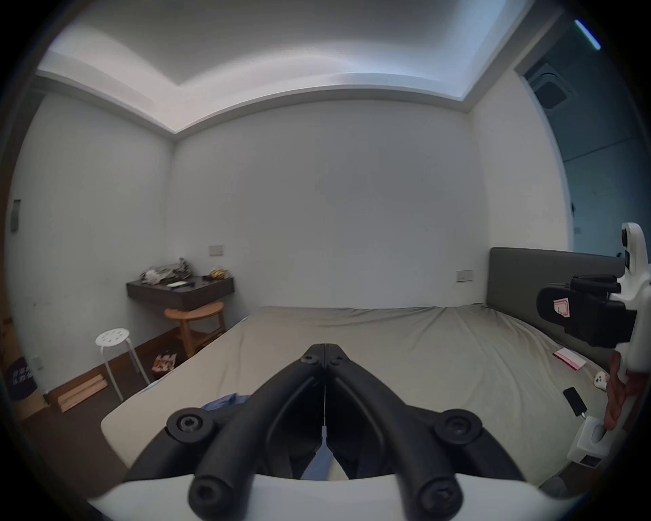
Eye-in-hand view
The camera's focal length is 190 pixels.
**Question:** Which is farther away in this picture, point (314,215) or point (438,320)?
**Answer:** Point (314,215)

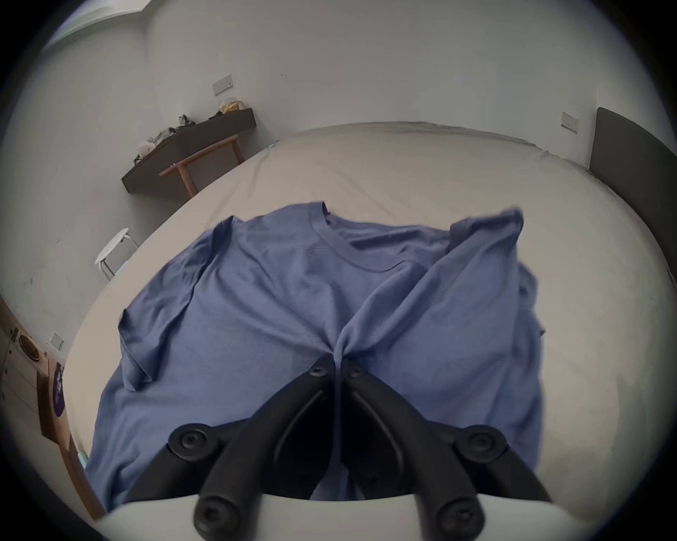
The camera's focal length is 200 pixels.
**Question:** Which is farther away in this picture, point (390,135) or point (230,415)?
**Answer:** Point (390,135)

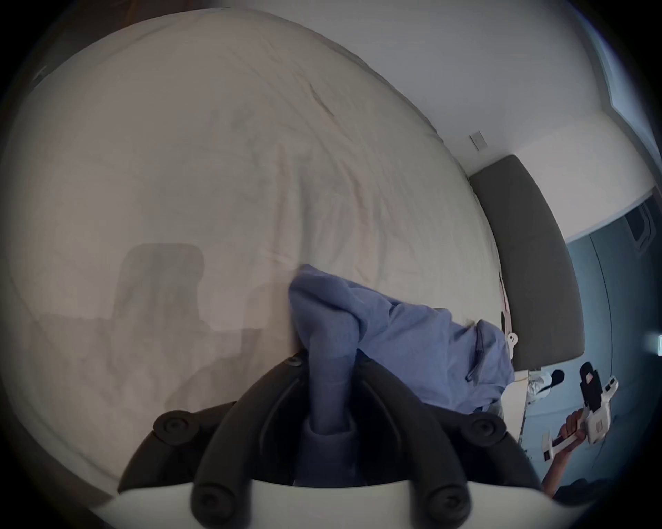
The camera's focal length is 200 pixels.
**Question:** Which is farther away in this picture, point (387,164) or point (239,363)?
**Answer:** Point (387,164)

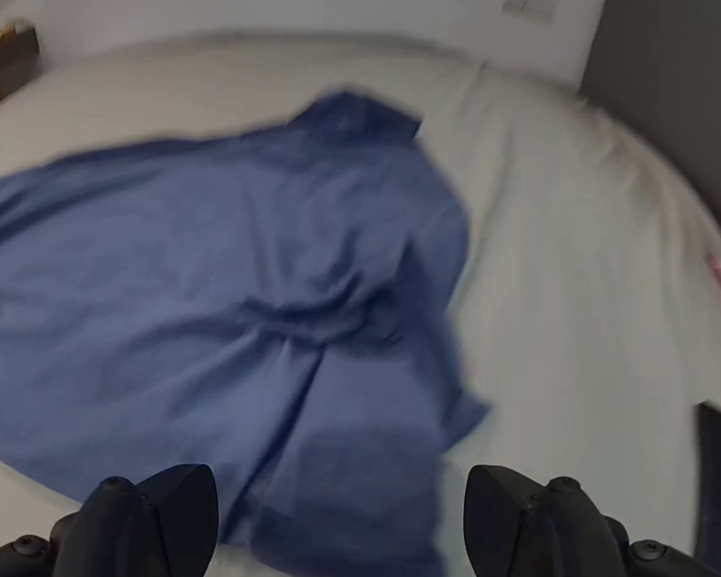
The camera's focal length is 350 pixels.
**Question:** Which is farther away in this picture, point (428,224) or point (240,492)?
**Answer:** Point (428,224)

